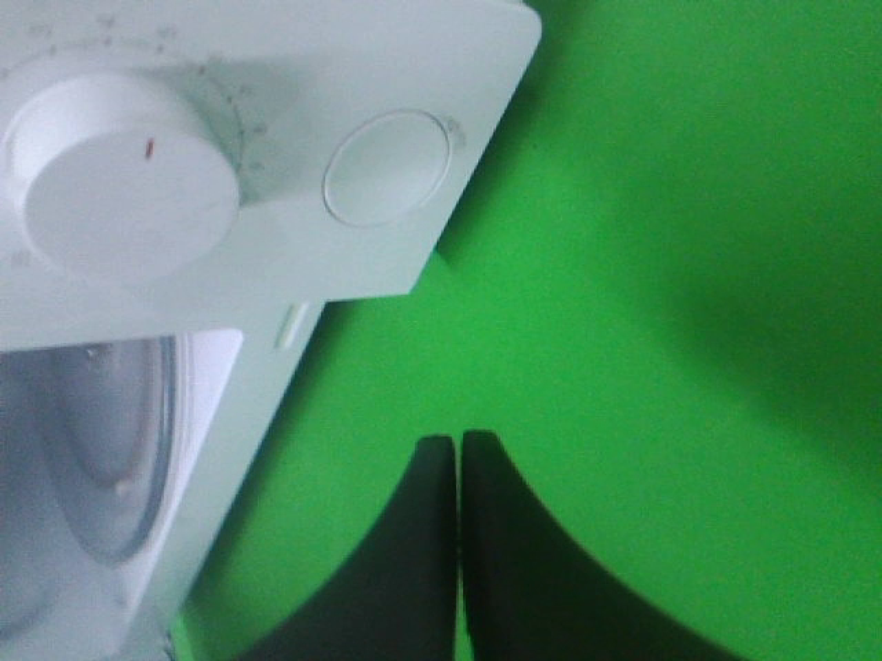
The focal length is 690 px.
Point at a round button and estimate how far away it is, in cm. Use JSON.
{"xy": [389, 165], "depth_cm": 16.8}
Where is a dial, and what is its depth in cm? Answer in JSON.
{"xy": [126, 181], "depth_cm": 11.9}
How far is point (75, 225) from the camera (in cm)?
12.0
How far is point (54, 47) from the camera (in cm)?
11.2
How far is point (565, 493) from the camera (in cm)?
18.8
